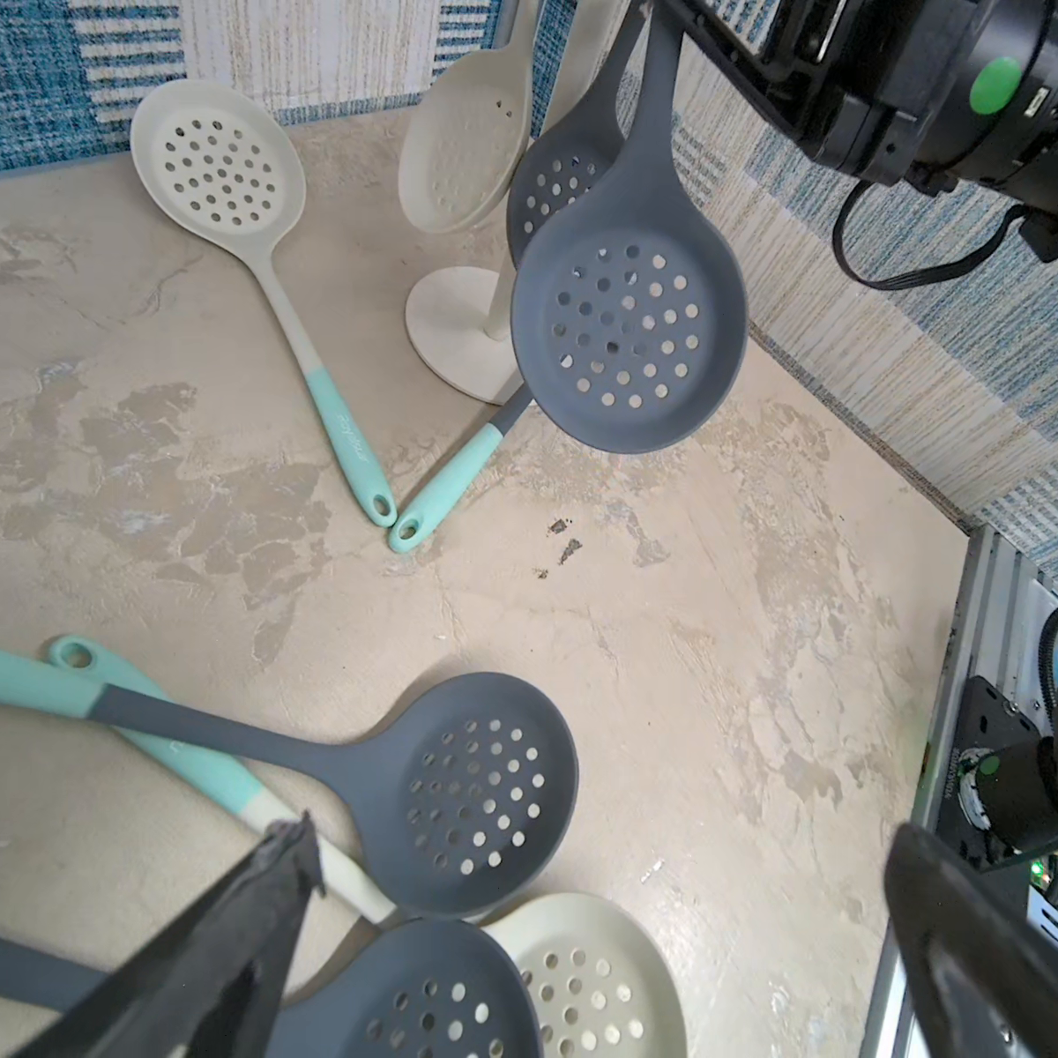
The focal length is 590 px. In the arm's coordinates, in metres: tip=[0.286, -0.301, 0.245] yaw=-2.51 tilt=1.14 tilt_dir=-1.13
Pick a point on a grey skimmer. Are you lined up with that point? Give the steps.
Grey skimmer: pixel (626, 340)
Spot straight below the gripper: (417, 931)
Gap right in the image ≈ 0.034 m
Gap up in the image ≈ 0.201 m
Image right, in the arm's axes = (cos(yaw), sin(yaw)) = (cos(-2.51), sin(-2.51)) = (-0.807, -0.590)
Image up, in the arm's axes = (-sin(yaw), cos(yaw)) = (0.590, -0.807)
Move = gap right × image right + gap up × image up = 0.034 × (-0.807, -0.590) + 0.201 × (0.590, -0.807) = (0.091, -0.182) m
New position = tip + move = (0.286, -0.301) + (0.091, -0.182) = (0.377, -0.483) m
Length of the move = √(0.091² + (-0.182)²) = 0.203 m
Lined up (within 0.02 m)? 0.203 ≥ 0.02, so no
